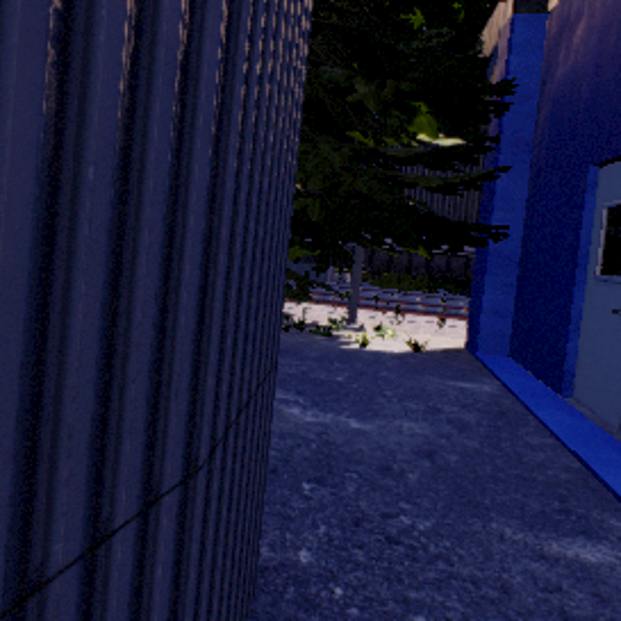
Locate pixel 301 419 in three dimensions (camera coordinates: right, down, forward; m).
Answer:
(-0.12, 0.89, 6.11)

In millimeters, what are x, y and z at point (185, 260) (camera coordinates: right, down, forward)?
(-235, -93, 1303)

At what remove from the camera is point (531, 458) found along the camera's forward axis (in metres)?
5.79

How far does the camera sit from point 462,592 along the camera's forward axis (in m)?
3.36

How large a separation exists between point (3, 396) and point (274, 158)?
1.48m

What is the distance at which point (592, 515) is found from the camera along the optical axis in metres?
4.65

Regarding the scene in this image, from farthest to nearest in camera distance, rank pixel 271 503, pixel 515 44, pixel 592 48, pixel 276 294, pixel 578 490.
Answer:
pixel 515 44
pixel 592 48
pixel 578 490
pixel 271 503
pixel 276 294

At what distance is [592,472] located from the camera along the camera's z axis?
5.52 meters

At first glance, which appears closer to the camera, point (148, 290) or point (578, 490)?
point (148, 290)

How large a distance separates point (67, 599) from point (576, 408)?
743cm

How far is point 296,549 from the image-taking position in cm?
356

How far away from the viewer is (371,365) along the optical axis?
9.38m

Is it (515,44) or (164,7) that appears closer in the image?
(164,7)

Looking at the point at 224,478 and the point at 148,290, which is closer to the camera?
the point at 148,290

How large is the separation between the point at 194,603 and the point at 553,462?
4612mm

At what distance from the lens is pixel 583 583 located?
365cm

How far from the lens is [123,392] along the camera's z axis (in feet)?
3.69

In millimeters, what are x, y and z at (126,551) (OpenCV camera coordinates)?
(-316, 401, 1210)

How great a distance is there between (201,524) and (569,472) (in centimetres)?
450

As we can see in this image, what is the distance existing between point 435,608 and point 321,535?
0.76m

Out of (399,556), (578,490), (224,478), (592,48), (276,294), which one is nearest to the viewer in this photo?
(224,478)

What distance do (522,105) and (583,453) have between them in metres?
6.59

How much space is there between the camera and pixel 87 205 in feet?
3.10
